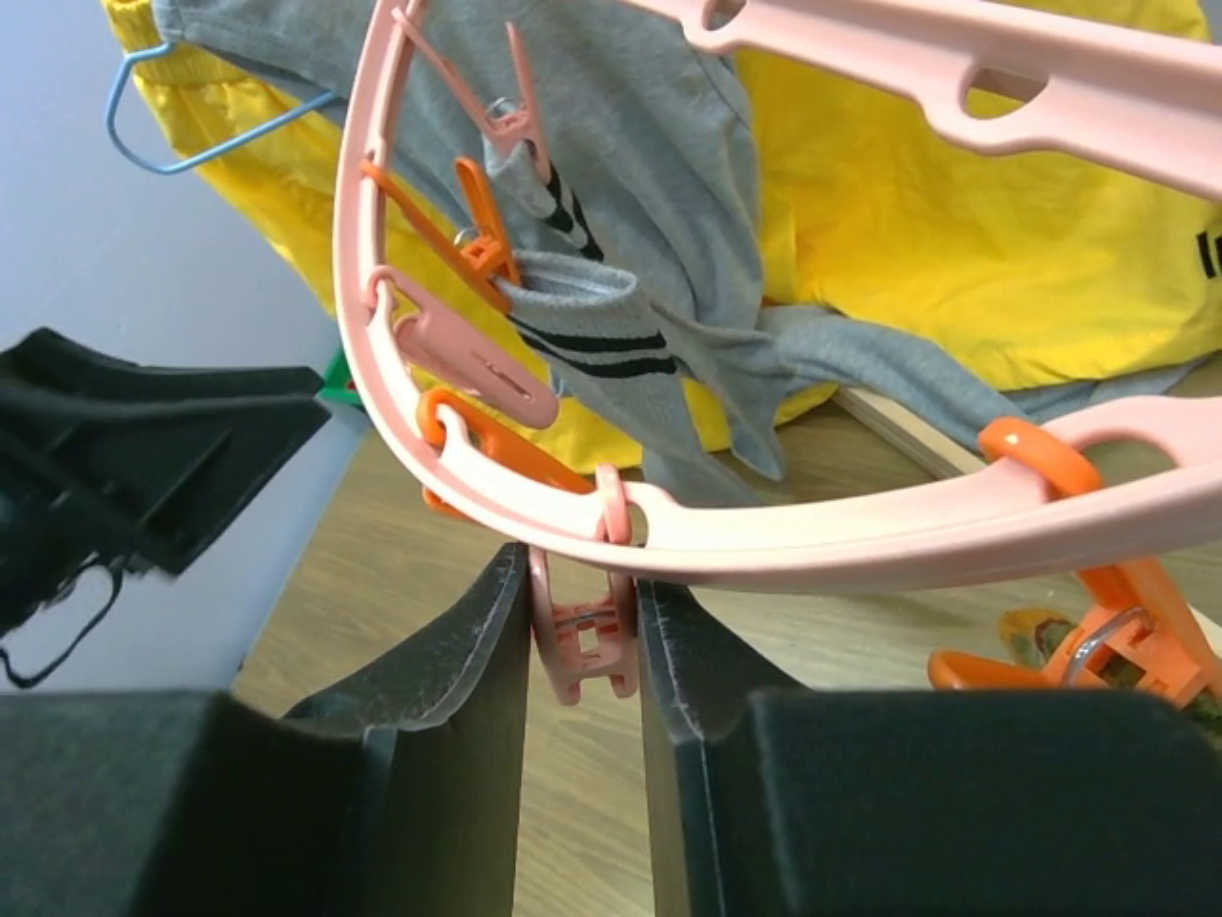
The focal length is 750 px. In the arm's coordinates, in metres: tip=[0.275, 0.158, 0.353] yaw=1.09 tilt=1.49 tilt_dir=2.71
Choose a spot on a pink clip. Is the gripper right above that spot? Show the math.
Pink clip: pixel (608, 616)
Spot straight below the gripper: (585, 561)
Error right in the picture ≈ 0.010 m
Error up in the picture ≈ -0.016 m
Picture right, in the arm's axes = (cos(yaw), sin(yaw)) = (cos(1.09), sin(1.09)) = (0.462, 0.887)
Picture up, in the arm's axes = (-sin(yaw), cos(yaw)) = (-0.887, 0.462)
Move = error right × picture right + error up × picture up = 0.010 × (0.462, 0.887) + (-0.016) × (-0.887, 0.462) = (0.019, 0.001) m
Goal = tip + move = (0.275, 0.158) + (0.019, 0.001) = (0.294, 0.159) m
Distance to move = √(0.019² + 0.001²) = 0.019 m
Lined up (within 0.02 m)? 0.019 < 0.02, so yes
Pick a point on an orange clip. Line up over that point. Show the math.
Orange clip: pixel (499, 440)
Spot straight below the gripper: (585, 561)
Error right in the picture ≈ -0.010 m
Error up in the picture ≈ 0.024 m
Picture right, in the arm's axes = (cos(yaw), sin(yaw)) = (cos(1.09), sin(1.09)) = (0.462, 0.887)
Picture up, in the arm's axes = (-sin(yaw), cos(yaw)) = (-0.887, 0.462)
Move = error right × picture right + error up × picture up = -0.010 × (0.462, 0.887) + 0.024 × (-0.887, 0.462) = (-0.026, 0.002) m
Goal = tip + move = (0.275, 0.158) + (-0.026, 0.002) = (0.249, 0.160) m
Distance to move = √((-0.026)² + 0.002²) = 0.026 m
Already lined up (within 0.02 m)? 0.026 ≥ 0.02, so no
